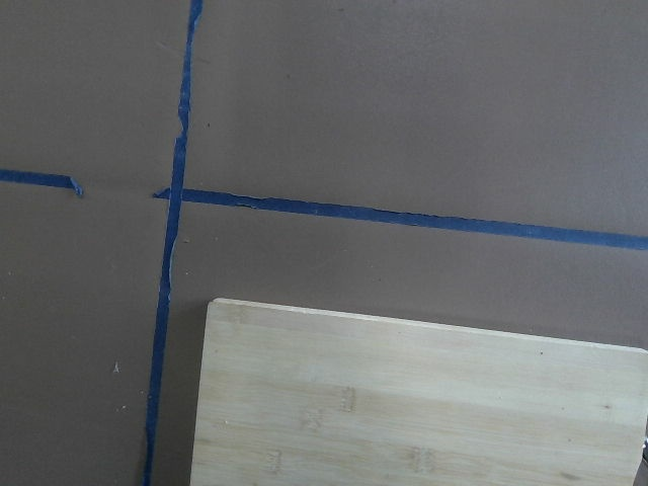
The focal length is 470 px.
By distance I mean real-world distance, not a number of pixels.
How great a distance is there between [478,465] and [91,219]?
1.192ft

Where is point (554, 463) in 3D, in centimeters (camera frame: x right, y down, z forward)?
(17.1, 16.5, 34.7)

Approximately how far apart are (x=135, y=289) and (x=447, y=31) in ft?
1.062

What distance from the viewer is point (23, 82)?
1.281 feet

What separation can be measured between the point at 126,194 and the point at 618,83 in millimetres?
397

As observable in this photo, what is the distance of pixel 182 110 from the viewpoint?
1.248 feet

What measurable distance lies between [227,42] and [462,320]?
11.43 inches

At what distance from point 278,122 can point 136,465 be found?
30.7cm

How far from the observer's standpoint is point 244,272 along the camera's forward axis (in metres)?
0.378

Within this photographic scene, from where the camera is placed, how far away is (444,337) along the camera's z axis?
35.3 centimetres

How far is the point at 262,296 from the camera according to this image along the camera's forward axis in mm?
377

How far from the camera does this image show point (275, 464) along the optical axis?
1.184 feet

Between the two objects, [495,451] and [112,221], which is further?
[112,221]

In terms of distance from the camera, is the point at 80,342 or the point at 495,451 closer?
the point at 495,451

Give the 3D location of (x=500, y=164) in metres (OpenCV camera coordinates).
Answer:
(0.137, -0.059, 0.361)

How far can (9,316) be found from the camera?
39.6 cm

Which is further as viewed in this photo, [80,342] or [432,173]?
[80,342]

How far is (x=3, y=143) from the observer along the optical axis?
1.288 ft

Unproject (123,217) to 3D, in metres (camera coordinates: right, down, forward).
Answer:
(-0.166, -0.020, 0.386)

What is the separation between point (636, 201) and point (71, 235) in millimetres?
451

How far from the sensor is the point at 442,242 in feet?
1.201
